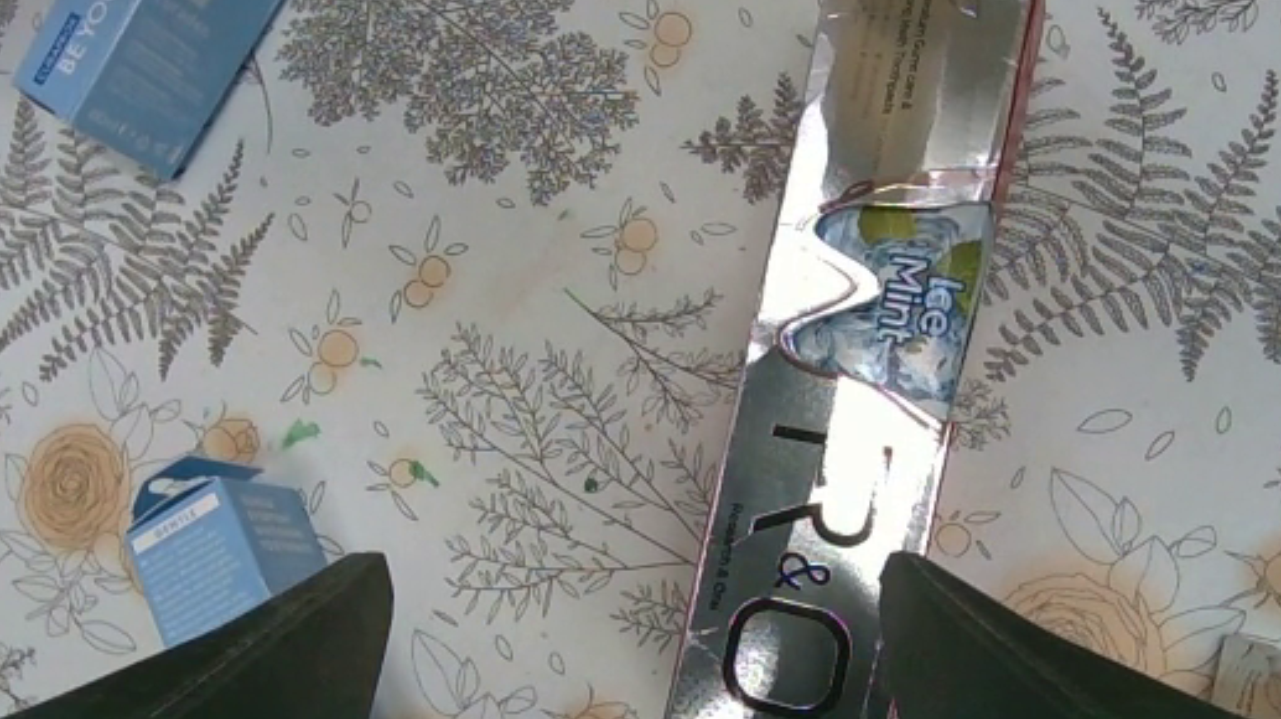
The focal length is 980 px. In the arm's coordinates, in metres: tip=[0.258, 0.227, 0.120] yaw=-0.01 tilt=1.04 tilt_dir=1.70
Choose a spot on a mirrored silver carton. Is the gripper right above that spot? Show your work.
Mirrored silver carton: at (875, 368)
Spot straight below the gripper: (705, 586)
Gap right in the image ~ 0.038 m
Gap up in the image ~ 0.046 m
Image right, in the arm's axes = (cos(yaw), sin(yaw)) = (cos(-0.01), sin(-0.01)) = (1.000, -0.010)
Image up, in the arm's axes = (-sin(yaw), cos(yaw)) = (0.010, 1.000)
Move = gap right * image right + gap up * image up = 0.038 * (1.000, -0.010) + 0.046 * (0.010, 1.000) = (0.038, 0.046) m
Goal = tip + move = (0.258, 0.227) + (0.038, 0.046) = (0.296, 0.273) m
Length of the move = sqrt(0.038**2 + 0.046**2) = 0.060 m
Lined up (within 0.02 m)? 0.060 >= 0.02, so no
